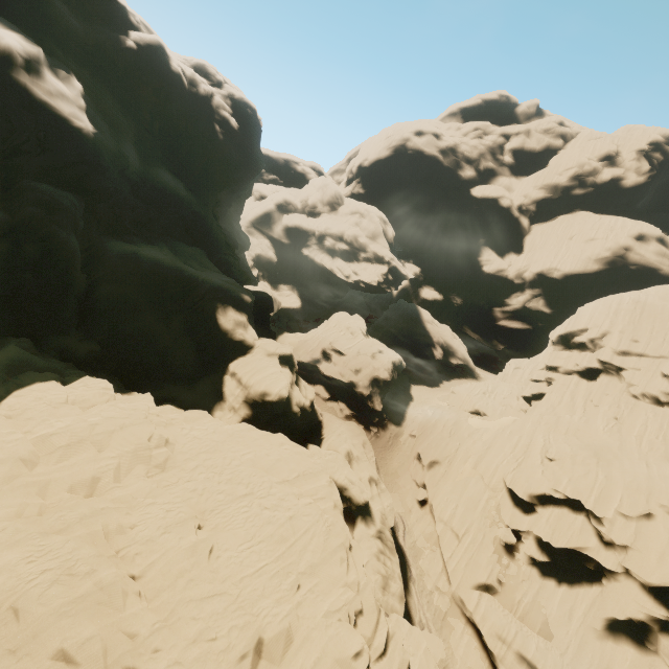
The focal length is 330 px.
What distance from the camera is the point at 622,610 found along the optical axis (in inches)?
902

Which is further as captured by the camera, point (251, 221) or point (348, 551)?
point (251, 221)

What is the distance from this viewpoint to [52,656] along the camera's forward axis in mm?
9883

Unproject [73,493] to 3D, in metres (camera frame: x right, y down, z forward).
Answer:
(-11.56, 7.06, 14.82)

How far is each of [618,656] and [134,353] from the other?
1610 inches

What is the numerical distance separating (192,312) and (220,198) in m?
19.6

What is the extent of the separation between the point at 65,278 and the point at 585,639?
44989 mm

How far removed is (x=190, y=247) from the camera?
125ft

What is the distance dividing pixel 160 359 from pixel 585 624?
125ft

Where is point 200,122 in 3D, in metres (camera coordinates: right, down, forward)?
(-16.01, -25.23, 39.88)

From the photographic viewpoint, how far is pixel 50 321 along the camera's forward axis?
2353cm

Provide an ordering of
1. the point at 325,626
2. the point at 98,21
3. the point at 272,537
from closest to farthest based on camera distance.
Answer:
the point at 325,626 → the point at 272,537 → the point at 98,21

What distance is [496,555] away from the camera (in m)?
29.4

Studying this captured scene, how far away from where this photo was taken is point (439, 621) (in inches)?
1101

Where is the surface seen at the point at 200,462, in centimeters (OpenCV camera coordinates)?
(-780, 743, 1942)

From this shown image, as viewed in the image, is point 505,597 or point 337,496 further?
point 505,597

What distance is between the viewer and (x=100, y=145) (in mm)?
27875

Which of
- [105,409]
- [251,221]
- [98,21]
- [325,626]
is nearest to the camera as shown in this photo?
[325,626]

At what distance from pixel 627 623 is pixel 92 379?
128 ft

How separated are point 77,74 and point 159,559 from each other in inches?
1483

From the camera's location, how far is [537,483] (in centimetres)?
3038

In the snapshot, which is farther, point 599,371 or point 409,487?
point 599,371

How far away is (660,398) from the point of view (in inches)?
1340
